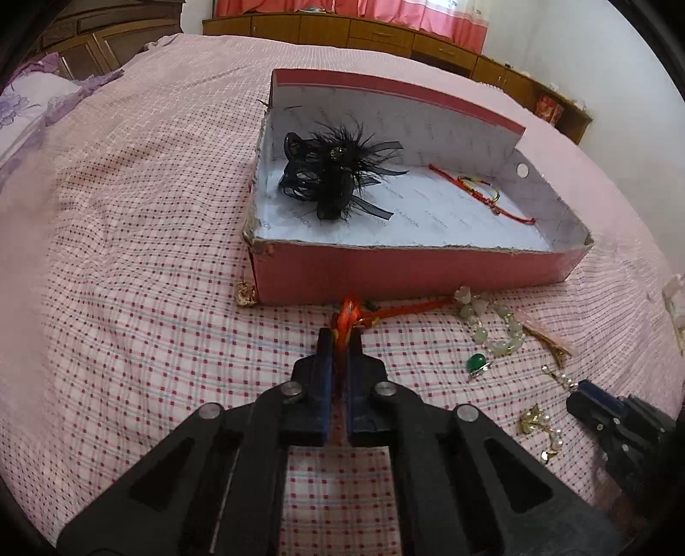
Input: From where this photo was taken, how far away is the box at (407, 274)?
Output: approximately 123 mm
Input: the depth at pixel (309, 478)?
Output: approximately 81 mm
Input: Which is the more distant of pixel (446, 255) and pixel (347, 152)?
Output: pixel (347, 152)
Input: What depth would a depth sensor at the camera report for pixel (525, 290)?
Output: approximately 166 mm
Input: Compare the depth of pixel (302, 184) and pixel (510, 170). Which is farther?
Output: pixel (510, 170)
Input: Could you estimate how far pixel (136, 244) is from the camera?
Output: approximately 140 mm
